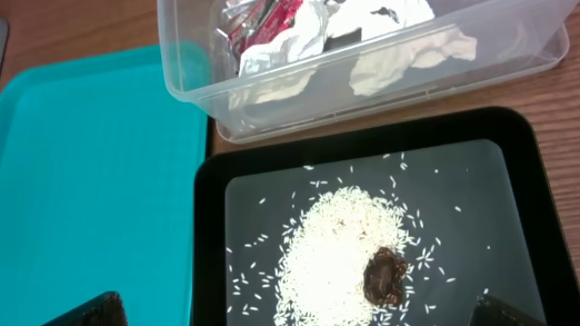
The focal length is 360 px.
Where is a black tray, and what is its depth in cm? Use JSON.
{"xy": [466, 137], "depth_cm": 30.2}
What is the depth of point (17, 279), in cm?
39.1
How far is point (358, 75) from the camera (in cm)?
29.0
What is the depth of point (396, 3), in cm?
33.3
